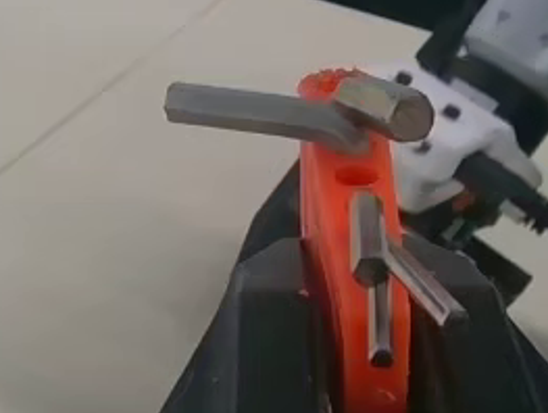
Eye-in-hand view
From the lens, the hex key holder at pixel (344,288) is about 0.077 meters away.
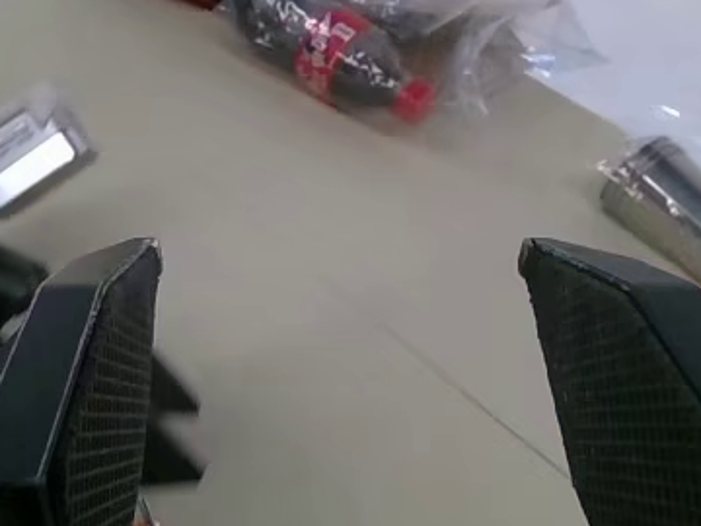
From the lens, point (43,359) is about 0.067 meters away.
